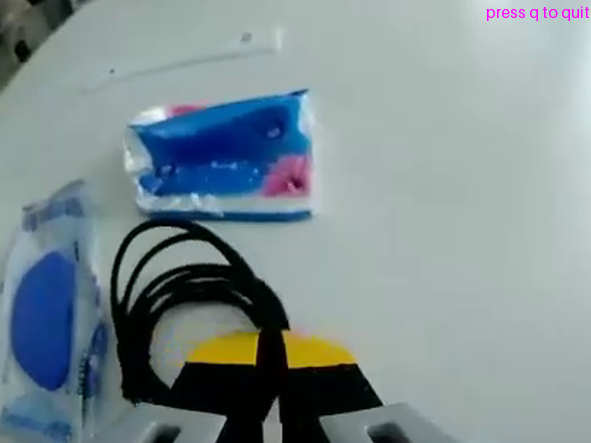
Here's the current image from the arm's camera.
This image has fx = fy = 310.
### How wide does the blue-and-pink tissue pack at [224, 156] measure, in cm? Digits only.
7.4

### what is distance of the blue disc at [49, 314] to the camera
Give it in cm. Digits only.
17.3

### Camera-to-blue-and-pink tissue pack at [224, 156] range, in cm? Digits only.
20.9

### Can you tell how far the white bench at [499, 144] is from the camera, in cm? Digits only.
18.5

